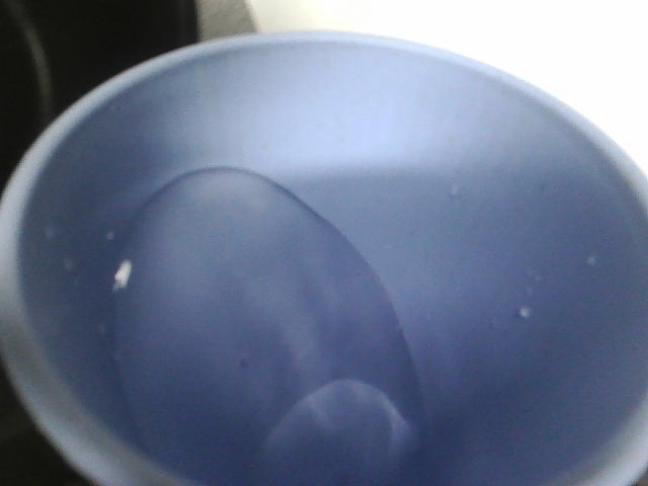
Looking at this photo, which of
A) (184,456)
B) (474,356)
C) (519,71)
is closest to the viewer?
(184,456)

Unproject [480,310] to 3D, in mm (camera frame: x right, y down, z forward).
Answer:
(29, 14, 90)

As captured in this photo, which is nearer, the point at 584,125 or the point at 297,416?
the point at 584,125

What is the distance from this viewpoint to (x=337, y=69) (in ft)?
0.317

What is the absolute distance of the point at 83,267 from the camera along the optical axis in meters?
0.074

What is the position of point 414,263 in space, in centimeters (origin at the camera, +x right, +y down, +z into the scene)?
(2.0, 0.7, 10.5)

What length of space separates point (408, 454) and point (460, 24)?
0.824ft

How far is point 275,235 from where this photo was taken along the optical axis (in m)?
0.107

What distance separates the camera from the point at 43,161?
0.220 feet

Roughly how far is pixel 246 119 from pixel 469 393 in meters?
0.065

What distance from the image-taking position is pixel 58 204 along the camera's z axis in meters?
0.069

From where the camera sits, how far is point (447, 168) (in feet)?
0.318

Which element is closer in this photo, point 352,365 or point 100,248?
point 100,248

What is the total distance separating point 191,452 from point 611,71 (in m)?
0.268

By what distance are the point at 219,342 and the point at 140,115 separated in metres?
0.043

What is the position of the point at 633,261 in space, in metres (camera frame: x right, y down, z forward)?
(0.035, 0.003, 0.057)

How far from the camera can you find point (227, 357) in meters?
0.097

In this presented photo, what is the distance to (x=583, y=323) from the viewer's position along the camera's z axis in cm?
6.4

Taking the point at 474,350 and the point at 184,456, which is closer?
the point at 184,456

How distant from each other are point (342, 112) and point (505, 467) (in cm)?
6.8

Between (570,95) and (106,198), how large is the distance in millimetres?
258

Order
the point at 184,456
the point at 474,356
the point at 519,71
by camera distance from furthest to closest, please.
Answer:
the point at 519,71 → the point at 474,356 → the point at 184,456

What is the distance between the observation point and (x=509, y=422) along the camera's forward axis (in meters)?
0.074
